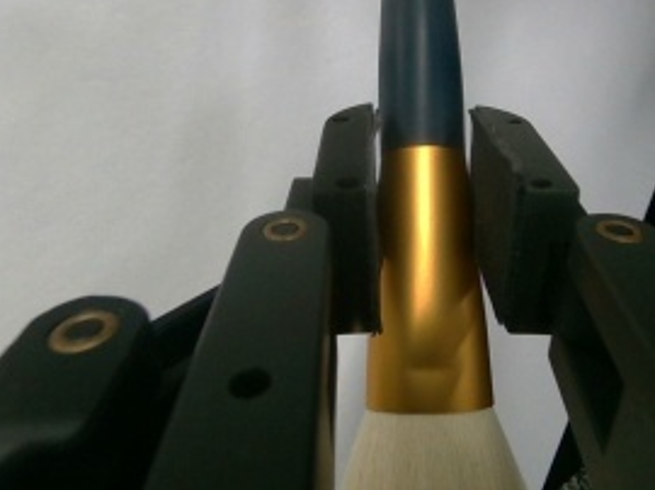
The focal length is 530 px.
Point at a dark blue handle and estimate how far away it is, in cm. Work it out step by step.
Location: (418, 20)
Endpoints: (382, 30), (454, 30)
Span in pixels = 454 - 382 = 72 px
Real span ≈ 1.4 cm
Distance from the camera = focal length · real span / span in pixels = 530 · 1.4 / 72 = 10.3 cm
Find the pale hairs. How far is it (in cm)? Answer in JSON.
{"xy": [430, 457], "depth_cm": 8.0}
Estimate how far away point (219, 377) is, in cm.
5.3
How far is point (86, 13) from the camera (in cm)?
18.3
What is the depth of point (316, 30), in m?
0.19
